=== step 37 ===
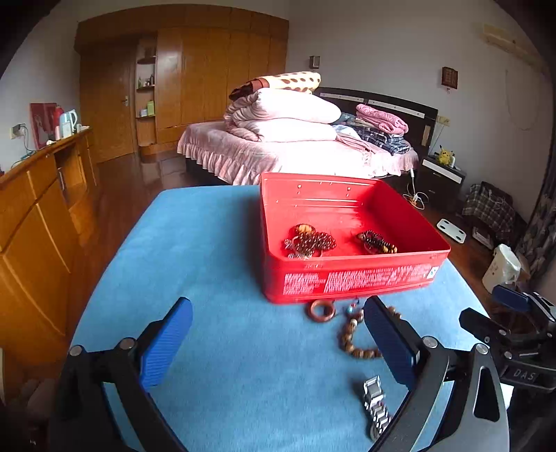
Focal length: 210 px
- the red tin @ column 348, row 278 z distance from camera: 21.0 cm.
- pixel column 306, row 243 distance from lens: 30.3 cm.
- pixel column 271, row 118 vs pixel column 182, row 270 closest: Pixel column 182, row 270.
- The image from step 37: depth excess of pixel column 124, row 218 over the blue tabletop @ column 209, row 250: 98.7 cm.
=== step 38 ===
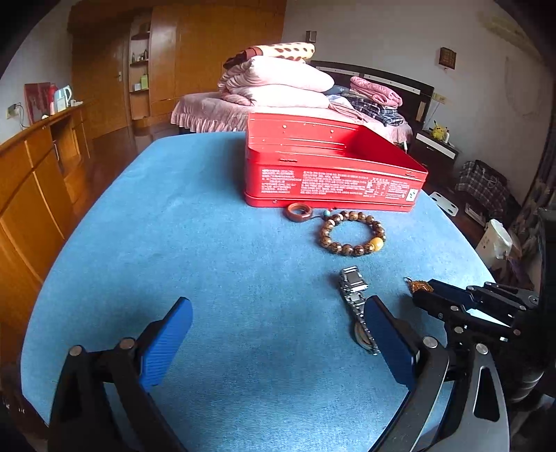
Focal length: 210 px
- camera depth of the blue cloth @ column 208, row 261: 17.8 cm.
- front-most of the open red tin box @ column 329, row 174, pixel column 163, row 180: The open red tin box @ column 329, row 174.
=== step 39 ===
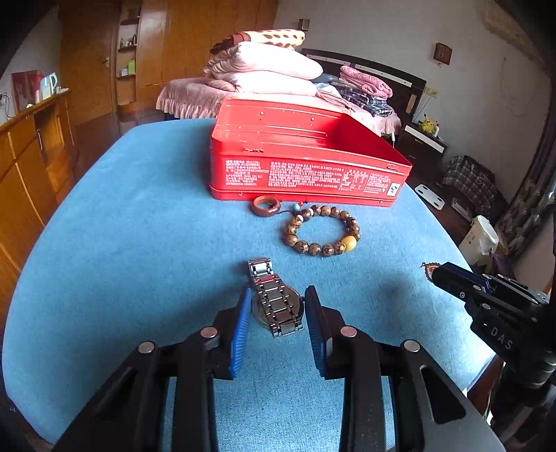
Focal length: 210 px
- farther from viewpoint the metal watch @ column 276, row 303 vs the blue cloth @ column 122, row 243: The blue cloth.
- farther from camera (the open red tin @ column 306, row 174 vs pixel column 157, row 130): Pixel column 157, row 130.
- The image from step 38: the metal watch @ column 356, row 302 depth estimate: 15.4 cm.
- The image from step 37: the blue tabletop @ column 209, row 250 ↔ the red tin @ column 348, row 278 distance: 19.0 cm.
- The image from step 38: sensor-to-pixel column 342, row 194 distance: 24.2 cm.
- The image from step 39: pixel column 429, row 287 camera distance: 17.9 cm.
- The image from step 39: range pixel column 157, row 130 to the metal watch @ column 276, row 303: 42.8 cm.
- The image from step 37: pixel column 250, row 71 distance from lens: 277.4 cm.
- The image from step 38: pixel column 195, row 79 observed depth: 242.7 cm.
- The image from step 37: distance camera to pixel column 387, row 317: 8.3 cm.
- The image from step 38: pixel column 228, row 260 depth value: 18.1 cm.
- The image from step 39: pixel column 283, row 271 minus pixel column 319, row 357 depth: 10.1 cm.
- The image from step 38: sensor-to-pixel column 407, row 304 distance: 15.9 cm.
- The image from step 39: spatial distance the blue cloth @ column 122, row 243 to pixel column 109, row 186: 11.9 cm.
